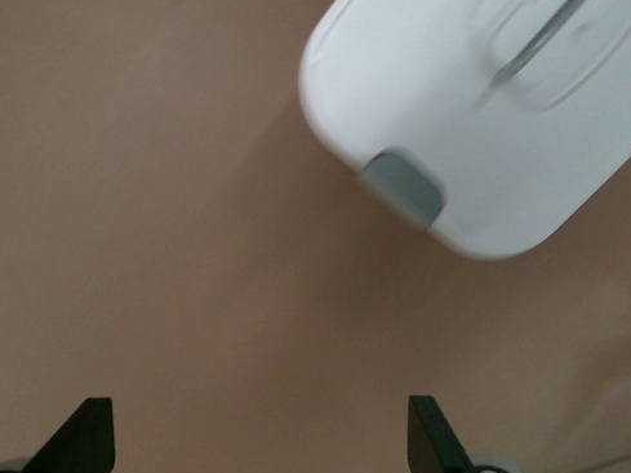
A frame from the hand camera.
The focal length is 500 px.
Q1. Say how far point [43, 108] is from the grey clip seen at [403, 184].
A1. about 13.1 in

Q2. Tell me the distance from the camera to point [195, 284].
A2. about 20.4 in

Q3. Estimate the distance from the camera to the grey clip seen at [403, 184].
A3. about 13.9 in

